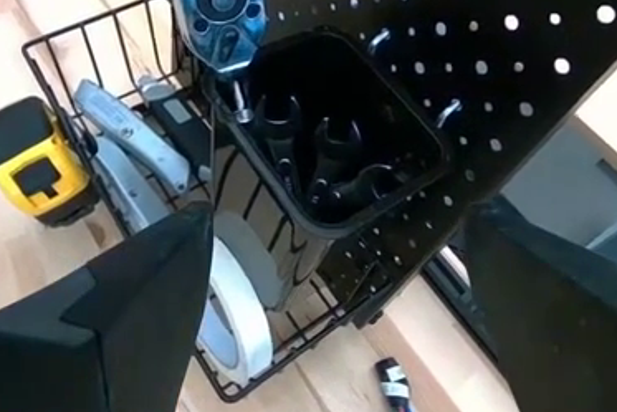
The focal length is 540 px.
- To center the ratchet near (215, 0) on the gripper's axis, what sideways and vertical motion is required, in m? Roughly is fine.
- left: 0.04 m, up: 0.03 m
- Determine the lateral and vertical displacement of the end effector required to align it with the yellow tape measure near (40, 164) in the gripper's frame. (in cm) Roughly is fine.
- left: 17 cm, down: 9 cm
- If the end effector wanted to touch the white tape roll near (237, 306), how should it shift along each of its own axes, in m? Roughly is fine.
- left: 0.04 m, down: 0.15 m, forward: 0.15 m
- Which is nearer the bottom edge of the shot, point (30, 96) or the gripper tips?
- the gripper tips
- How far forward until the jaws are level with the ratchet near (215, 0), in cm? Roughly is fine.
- about 11 cm
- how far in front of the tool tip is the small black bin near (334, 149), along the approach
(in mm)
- about 143 mm
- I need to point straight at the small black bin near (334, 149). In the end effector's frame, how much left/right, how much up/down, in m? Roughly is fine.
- right: 0.01 m, down: 0.05 m
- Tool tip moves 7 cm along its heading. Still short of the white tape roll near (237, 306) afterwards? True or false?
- true
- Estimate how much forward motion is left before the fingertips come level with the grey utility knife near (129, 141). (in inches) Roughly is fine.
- about 12 in
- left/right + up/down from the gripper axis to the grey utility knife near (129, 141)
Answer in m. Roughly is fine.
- left: 0.14 m, down: 0.11 m
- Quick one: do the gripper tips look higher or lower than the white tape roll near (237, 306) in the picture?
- higher
